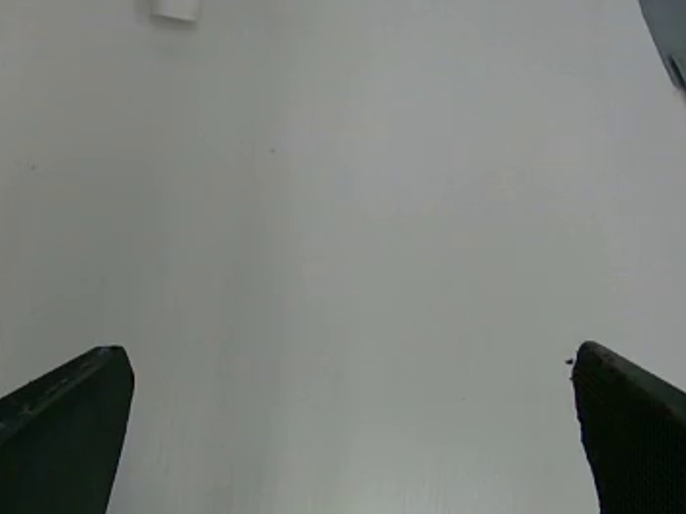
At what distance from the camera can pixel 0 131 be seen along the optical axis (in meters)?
0.425

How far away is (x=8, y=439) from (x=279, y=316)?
0.340 m

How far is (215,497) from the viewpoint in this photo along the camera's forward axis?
0.399 metres

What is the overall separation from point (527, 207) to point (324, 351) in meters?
0.172

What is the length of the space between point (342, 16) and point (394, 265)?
17.5 cm

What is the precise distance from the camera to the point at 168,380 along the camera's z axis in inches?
16.15

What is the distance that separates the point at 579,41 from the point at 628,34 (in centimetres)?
4.6

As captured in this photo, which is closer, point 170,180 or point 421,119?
point 170,180

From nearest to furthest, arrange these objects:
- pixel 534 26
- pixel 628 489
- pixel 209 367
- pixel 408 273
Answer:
pixel 628 489 → pixel 209 367 → pixel 408 273 → pixel 534 26

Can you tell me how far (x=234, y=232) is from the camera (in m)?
0.445

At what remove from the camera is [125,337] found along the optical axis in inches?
16.18

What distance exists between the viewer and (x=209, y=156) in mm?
455

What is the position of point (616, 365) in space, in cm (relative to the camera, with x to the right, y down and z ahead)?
(4.6, 1.8, 12.7)

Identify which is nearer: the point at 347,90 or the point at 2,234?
the point at 2,234

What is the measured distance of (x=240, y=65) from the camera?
0.479 m

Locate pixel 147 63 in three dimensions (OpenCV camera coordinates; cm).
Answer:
(-11.9, -11.8, 46.2)

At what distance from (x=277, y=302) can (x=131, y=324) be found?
3.25 inches

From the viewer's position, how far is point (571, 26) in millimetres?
563

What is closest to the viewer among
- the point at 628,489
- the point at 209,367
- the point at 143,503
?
the point at 628,489

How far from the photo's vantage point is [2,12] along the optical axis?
1.462ft

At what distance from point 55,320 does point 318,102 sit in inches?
8.18

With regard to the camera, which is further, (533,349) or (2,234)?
(533,349)

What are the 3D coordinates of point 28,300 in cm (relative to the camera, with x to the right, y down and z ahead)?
(-16.8, 2.3, 40.3)
